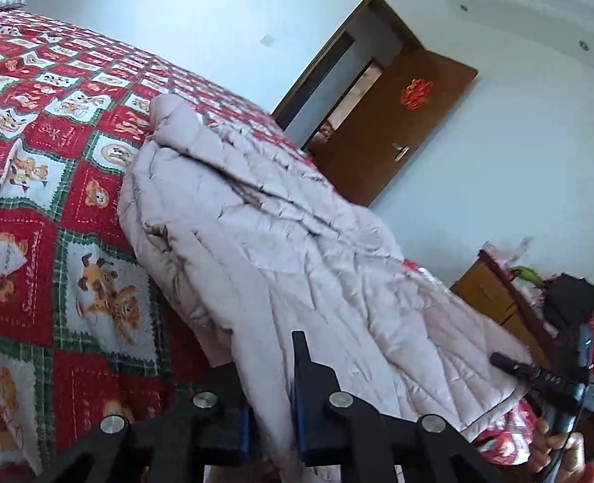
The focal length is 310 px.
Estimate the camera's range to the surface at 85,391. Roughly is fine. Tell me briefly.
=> From the lens, the surface at 85,391 is about 11 cm away.
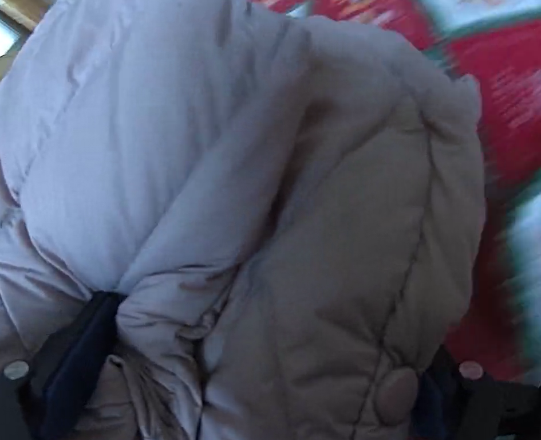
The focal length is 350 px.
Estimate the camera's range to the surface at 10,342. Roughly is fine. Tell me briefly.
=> From the lens, the surface at 10,342 is about 8 cm away.
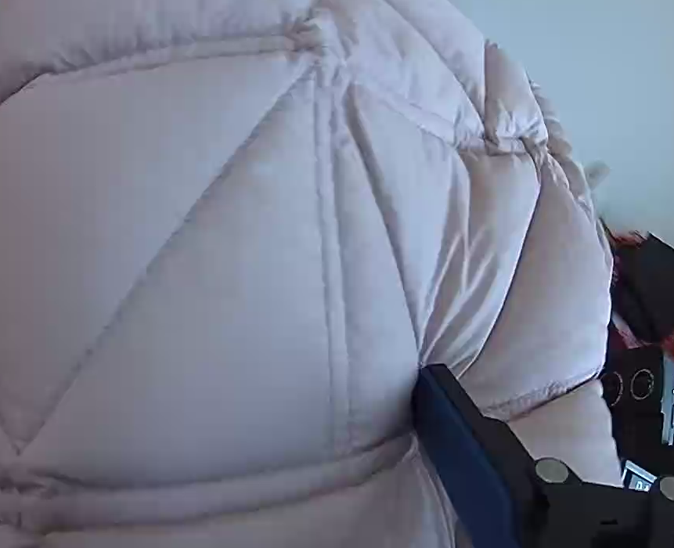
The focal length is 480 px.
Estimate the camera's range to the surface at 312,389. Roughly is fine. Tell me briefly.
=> From the lens, the surface at 312,389 is about 9 cm away.
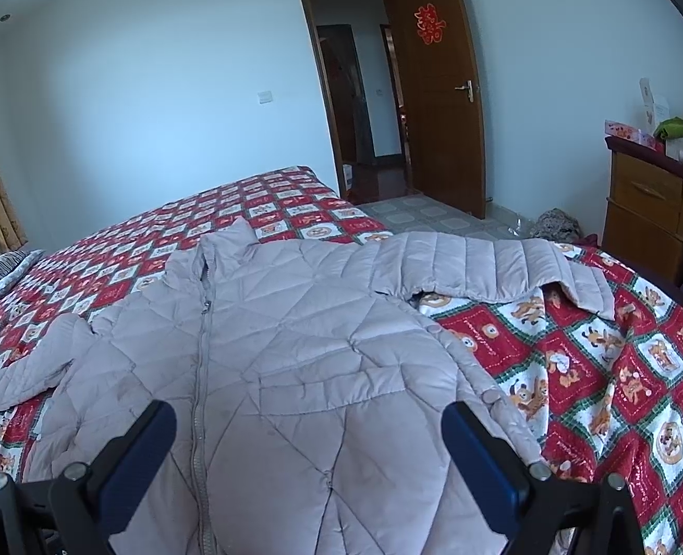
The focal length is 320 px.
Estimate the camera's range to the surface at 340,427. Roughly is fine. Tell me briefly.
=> From the lens, the surface at 340,427 is about 21 cm away.
